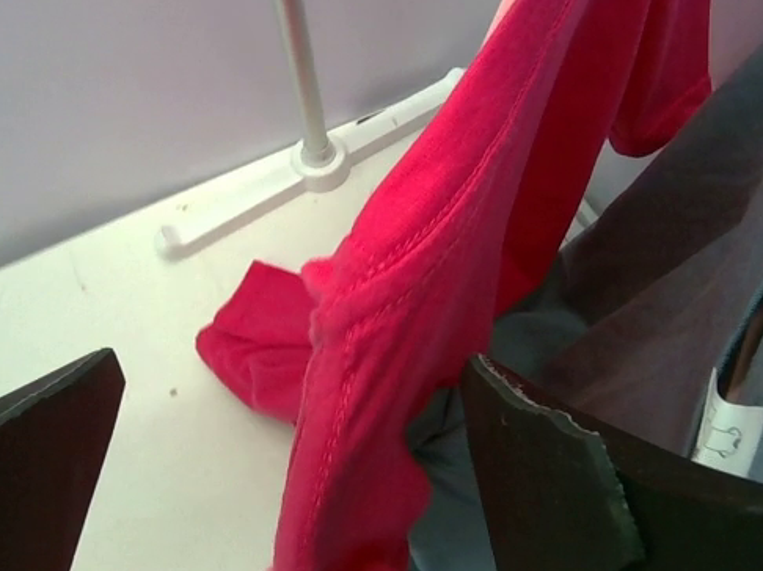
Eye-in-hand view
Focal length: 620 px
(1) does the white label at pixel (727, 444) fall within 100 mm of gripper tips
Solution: no
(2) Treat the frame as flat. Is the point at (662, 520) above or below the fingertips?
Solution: below
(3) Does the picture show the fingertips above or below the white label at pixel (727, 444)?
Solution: above
